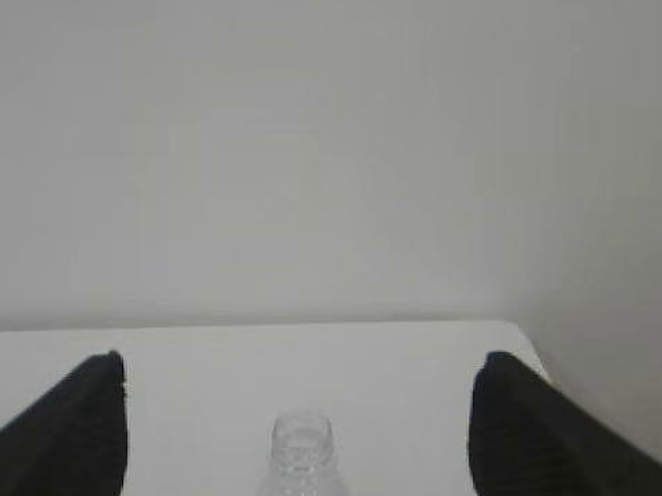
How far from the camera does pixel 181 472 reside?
0.52 meters

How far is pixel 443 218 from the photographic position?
0.67 meters

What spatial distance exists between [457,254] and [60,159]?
396 mm

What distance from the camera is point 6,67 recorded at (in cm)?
57.3

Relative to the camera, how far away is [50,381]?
619 millimetres

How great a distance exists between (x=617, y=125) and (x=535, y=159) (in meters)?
0.07

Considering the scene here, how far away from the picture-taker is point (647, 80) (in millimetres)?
596

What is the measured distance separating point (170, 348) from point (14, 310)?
0.19 metres

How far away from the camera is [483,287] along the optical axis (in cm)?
70.5

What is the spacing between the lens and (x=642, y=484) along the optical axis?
0.08 metres

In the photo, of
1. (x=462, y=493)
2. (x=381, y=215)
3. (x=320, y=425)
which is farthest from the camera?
(x=381, y=215)

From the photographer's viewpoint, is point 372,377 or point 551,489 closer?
point 551,489

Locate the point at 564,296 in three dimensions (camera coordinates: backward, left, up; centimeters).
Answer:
(-70.9, -24.0, -5.0)

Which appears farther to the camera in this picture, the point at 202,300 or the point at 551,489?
the point at 202,300

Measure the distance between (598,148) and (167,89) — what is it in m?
0.39

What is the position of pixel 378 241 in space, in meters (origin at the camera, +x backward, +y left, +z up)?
(-0.680, -0.048, 0.006)

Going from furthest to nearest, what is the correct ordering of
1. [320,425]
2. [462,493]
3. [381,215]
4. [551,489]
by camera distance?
[381,215], [462,493], [320,425], [551,489]

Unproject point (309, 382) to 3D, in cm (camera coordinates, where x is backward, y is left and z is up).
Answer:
(-62.1, 2.0, -12.4)

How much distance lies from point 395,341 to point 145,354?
24.8 centimetres

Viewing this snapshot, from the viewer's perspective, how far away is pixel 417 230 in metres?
0.67

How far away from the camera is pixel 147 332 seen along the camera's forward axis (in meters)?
0.69

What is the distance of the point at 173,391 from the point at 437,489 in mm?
248
